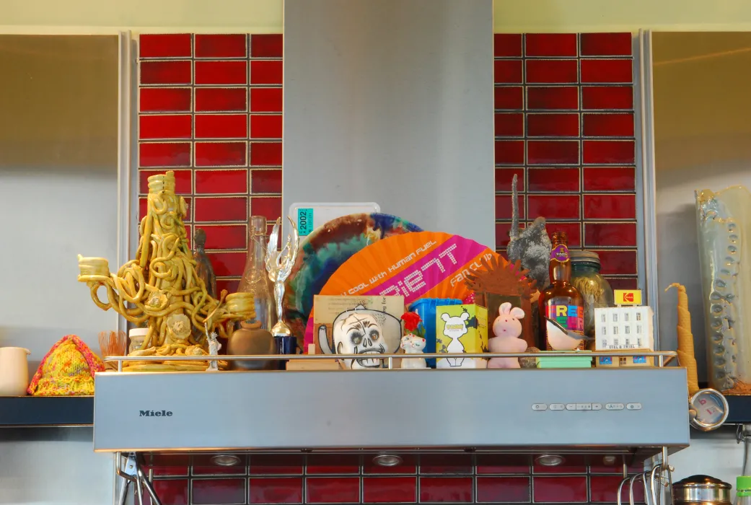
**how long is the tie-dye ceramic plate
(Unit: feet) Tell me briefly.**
Probably 0.9 ft.

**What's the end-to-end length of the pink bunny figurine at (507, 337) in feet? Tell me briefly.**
0.4 ft.

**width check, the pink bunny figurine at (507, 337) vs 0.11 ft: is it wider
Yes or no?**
Yes

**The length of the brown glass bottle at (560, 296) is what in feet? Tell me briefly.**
Looks like 0.8 ft.

